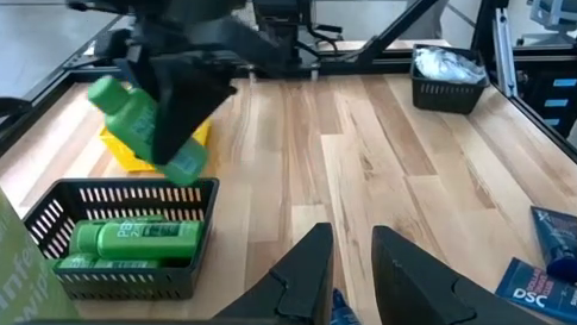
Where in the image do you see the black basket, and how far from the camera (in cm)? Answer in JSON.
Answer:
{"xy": [129, 283], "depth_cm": 30.9}

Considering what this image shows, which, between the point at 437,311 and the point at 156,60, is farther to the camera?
the point at 156,60

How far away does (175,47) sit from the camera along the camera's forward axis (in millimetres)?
278

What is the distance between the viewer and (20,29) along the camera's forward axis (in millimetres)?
3685

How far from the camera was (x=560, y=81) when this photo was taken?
0.706 m

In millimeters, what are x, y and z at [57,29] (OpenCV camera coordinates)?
(-2065, -1193, 3672)

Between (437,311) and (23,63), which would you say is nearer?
(437,311)

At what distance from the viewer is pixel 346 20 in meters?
3.358

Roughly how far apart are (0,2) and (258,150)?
4.951 m

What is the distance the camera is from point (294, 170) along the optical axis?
18.42 inches

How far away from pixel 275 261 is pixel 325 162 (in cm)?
16.7

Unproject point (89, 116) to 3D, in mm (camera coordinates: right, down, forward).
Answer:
(-296, -68, 602)

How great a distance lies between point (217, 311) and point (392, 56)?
57.3 centimetres

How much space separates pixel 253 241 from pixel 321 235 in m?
0.287

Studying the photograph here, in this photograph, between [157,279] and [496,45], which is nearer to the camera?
[157,279]

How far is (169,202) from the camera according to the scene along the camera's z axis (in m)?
0.381

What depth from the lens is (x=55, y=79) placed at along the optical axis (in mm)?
678

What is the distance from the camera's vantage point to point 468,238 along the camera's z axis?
0.362 m
